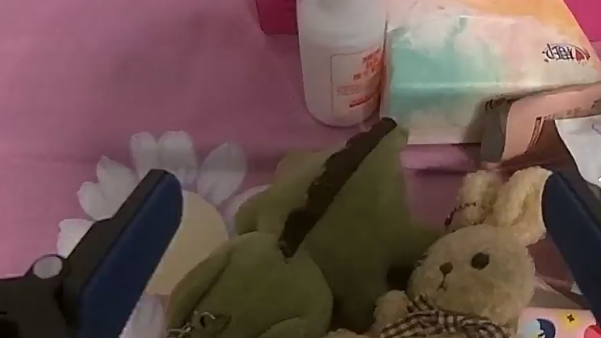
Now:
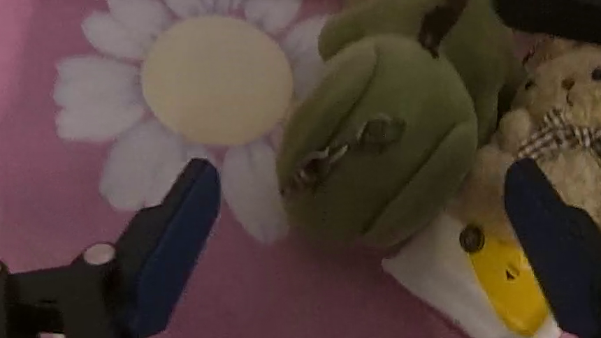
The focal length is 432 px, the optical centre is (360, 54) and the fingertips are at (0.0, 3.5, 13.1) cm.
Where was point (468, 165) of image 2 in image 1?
out of view
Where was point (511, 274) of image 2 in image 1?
out of view
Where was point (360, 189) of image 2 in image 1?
out of view
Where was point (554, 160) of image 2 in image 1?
out of view
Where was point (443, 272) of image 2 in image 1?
out of view
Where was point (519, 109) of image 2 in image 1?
[396, 291]
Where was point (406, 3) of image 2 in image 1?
[282, 200]
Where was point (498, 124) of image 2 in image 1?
[377, 303]
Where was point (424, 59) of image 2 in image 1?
[269, 261]
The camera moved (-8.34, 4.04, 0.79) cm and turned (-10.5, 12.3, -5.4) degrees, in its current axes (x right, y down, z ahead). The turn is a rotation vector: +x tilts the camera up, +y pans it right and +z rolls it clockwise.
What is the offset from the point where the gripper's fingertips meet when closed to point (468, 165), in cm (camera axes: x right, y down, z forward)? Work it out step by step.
In image 1: out of view, so can't triangulate
Depth: about 11.1 cm
Right of the camera: about 2.9 cm
Down from the camera: about 3.0 cm
Offset = (right, down, depth) - fingertips = (2.9, 3.0, 11.1) - (0.0, 3.5, 13.1) = (2.9, -0.5, -2.0) cm
Between the fingers? maybe
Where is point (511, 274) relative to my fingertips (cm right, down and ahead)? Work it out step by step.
In image 1: out of view, so can't triangulate
Depth: about 13.6 cm
Right of the camera: about 5.5 cm
Down from the camera: about 8.0 cm
Offset = (right, down, depth) - fingertips = (5.5, 8.0, 13.6) - (0.0, 3.5, 13.1) = (5.5, 4.5, 0.5) cm
Between the fingers? no
